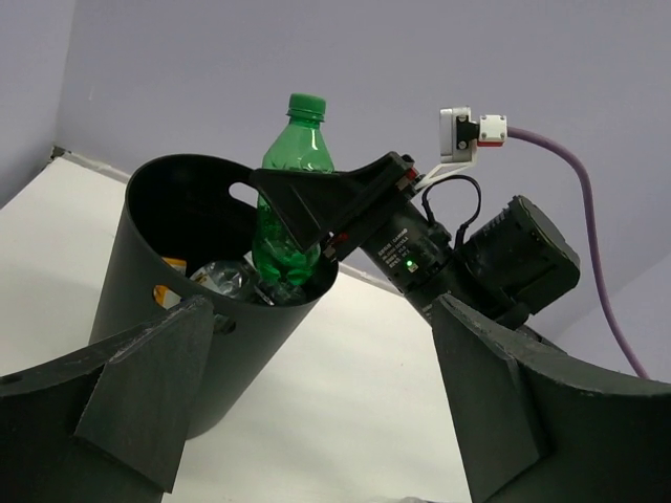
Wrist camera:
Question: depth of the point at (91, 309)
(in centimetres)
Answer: It's 49.7 cm away.

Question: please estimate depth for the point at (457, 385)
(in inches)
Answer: Looks like 4.8 in.

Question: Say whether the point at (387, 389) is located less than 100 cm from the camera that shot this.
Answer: Yes

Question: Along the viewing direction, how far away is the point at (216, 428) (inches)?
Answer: The point at (216, 428) sits about 18.7 in away.

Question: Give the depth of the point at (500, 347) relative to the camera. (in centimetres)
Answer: Looks like 9.3 cm.

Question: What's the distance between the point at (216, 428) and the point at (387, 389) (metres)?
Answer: Roughly 0.291 m in a straight line.

